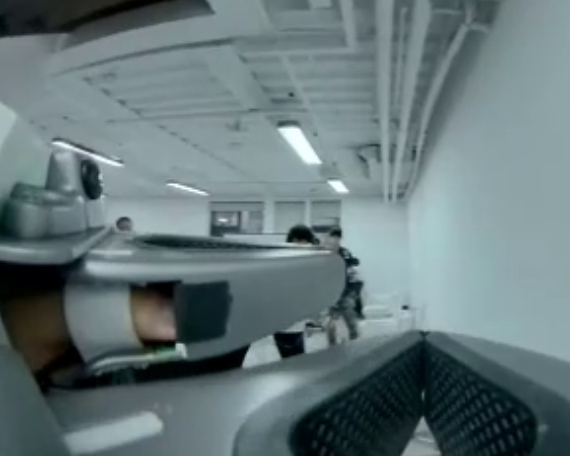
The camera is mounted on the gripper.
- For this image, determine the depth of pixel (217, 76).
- It's 2001 millimeters away.
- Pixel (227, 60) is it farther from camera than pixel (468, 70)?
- yes
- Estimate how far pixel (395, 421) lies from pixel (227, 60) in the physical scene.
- About 2084 millimeters apart.
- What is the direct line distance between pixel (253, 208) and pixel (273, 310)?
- My estimate is 4497 millimeters.
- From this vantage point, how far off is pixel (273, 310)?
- 107 millimeters from the camera.
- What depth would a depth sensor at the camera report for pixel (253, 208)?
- It's 4571 millimeters away.
